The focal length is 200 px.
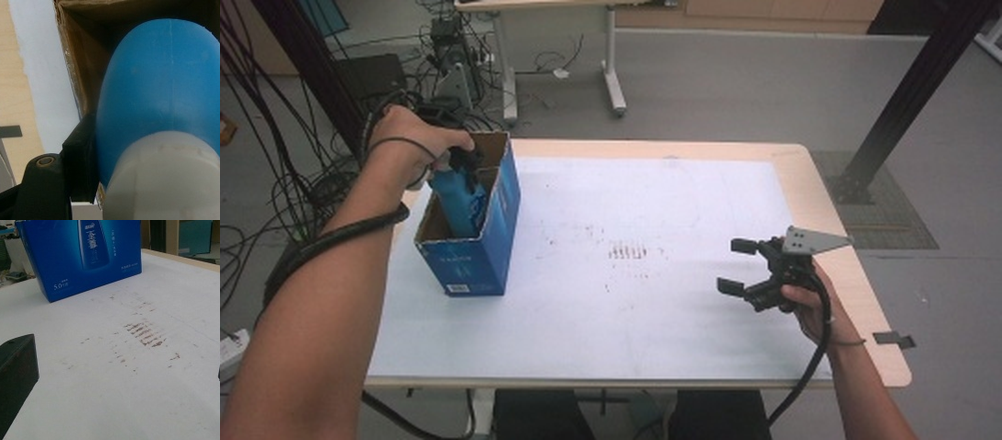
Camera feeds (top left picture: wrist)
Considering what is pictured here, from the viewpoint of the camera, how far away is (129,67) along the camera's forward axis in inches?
2.93

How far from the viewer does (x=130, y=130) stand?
0.231 ft

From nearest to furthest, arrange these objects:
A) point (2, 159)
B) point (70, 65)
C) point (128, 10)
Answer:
point (70, 65) → point (128, 10) → point (2, 159)

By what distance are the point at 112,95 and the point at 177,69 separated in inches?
1.02

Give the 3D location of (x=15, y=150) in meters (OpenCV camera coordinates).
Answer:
(-0.163, 0.070, 0.378)

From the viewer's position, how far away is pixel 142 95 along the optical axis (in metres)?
0.069

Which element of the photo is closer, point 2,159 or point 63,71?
point 63,71

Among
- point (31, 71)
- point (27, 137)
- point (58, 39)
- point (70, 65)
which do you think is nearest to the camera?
point (70, 65)

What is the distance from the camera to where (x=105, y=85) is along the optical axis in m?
0.082

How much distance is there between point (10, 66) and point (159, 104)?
0.323 meters

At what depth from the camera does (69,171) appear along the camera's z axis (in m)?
0.076

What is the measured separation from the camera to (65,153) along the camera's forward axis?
7.6cm

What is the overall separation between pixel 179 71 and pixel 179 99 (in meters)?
0.010

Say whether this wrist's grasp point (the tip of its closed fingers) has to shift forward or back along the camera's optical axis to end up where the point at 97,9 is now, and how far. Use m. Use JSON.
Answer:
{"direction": "forward", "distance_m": 0.030}

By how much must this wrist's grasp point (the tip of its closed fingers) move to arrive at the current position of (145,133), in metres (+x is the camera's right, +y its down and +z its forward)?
(-0.015, 0.001, -0.043)

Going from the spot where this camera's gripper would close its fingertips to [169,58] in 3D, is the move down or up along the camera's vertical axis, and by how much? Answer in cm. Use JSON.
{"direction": "up", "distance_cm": 2.6}

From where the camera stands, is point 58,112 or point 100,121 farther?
point 58,112

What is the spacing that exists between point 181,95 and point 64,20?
90 millimetres

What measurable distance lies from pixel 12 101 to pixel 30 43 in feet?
0.341

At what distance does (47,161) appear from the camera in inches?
2.95

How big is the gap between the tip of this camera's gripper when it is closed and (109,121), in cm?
4.4

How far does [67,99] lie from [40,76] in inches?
2.03

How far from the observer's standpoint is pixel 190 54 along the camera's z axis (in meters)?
0.070

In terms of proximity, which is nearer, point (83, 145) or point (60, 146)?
point (83, 145)

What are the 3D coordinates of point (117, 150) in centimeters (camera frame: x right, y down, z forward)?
(0.3, 1.5, 7.3)

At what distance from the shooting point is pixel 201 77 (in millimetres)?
68

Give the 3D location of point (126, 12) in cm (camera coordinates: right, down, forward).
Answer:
(1.4, -7.9, 16.0)
